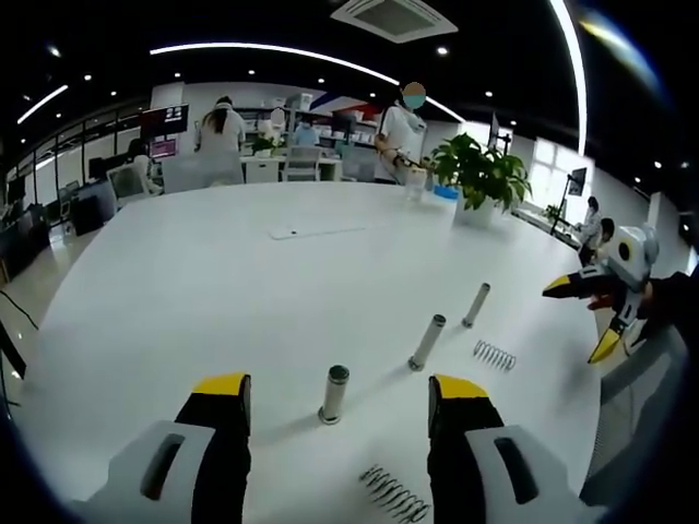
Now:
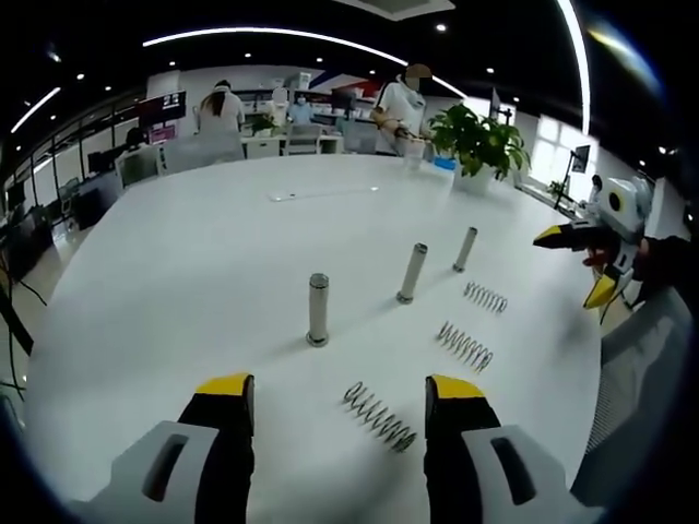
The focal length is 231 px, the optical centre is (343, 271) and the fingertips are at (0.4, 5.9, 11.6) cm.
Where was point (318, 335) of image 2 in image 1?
[331, 414]
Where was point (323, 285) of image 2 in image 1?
[343, 381]
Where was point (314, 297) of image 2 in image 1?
[331, 388]
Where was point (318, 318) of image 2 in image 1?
[333, 402]
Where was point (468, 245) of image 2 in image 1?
[479, 301]
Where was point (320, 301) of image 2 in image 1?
[338, 393]
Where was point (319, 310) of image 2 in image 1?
[336, 398]
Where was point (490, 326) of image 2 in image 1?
[500, 385]
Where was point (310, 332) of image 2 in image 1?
[323, 410]
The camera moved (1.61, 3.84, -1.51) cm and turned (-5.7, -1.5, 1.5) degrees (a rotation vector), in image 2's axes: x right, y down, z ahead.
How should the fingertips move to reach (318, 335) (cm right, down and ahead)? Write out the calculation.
In image 1: (331, 414)
Lens distortion: too large to triangulate
Depth by eye: about 16.0 cm
Right of the camera: about -1.8 cm
Down from the camera: about 4.6 cm
From the fingertips = (right, down, depth) - fingertips = (-1.8, 4.6, 16.0) - (0.4, 5.9, 11.6) = (-2.2, -1.3, 4.4) cm
Between the fingers? no
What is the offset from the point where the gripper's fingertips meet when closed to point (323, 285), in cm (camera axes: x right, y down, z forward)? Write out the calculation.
In image 1: (343, 381)
Lens distortion: too large to triangulate
Depth by eye: about 13.4 cm
Right of the camera = (x - centre x) * depth / focal length = (323 - 343) * 13.4 / 231 = -1.2 cm
Down from the camera = (y - centre y) * depth / focal length = (285 - 271) * 13.4 / 231 = 0.8 cm
From the fingertips = (right, down, depth) - fingertips = (-1.2, 0.8, 13.4) - (0.4, 5.9, 11.6) = (-1.6, -5.1, 1.8) cm
Between the fingers? no
